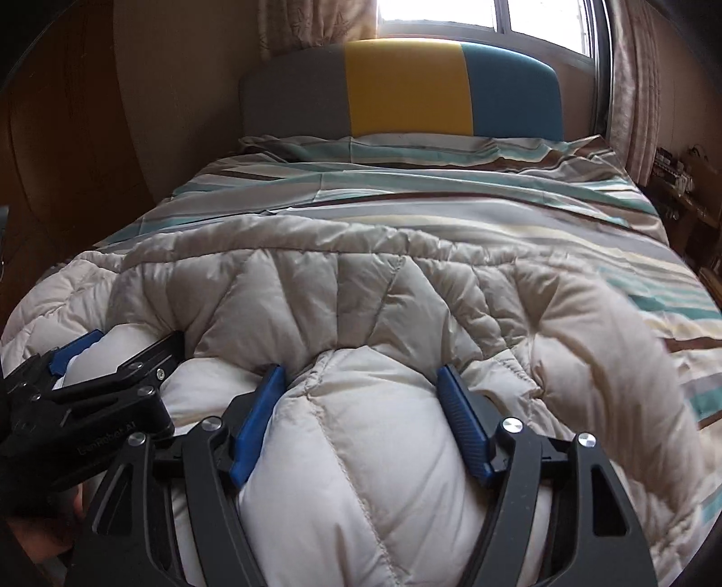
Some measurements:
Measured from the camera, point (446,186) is 17.4 inches away.
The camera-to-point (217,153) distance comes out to 44.6 inches.
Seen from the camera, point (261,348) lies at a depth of 4.7 inches.
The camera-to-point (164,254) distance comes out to 5.6 inches.
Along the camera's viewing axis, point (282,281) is 5.2 inches out.
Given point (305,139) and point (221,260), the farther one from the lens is point (305,139).
